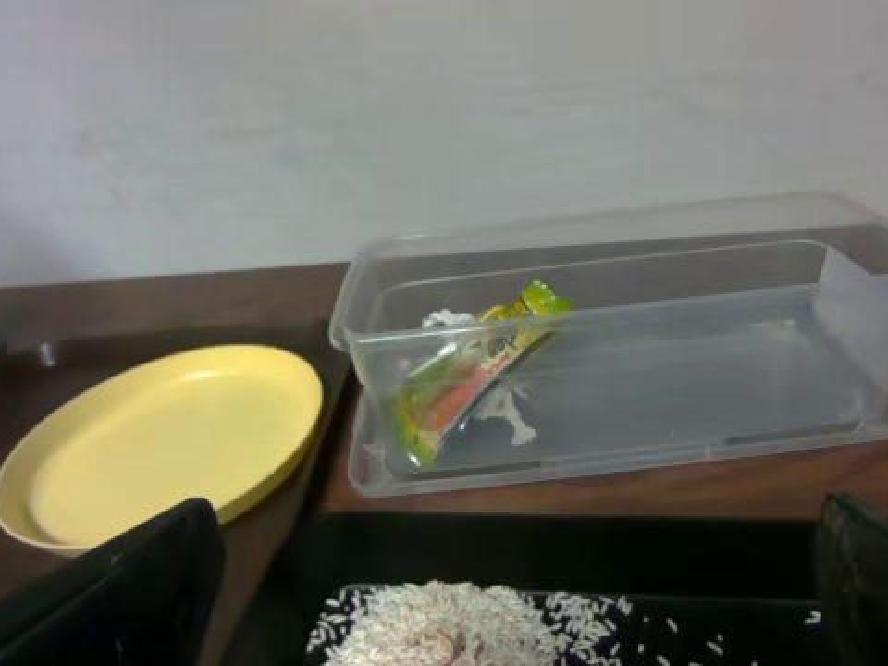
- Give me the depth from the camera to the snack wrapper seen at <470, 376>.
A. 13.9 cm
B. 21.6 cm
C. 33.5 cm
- C.
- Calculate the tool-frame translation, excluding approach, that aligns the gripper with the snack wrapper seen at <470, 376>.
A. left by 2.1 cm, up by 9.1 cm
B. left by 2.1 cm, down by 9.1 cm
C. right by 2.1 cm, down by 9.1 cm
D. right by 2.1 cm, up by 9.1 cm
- B.
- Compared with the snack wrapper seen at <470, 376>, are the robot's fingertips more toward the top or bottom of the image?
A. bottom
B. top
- A.
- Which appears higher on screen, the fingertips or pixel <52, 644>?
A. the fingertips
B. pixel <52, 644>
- A.
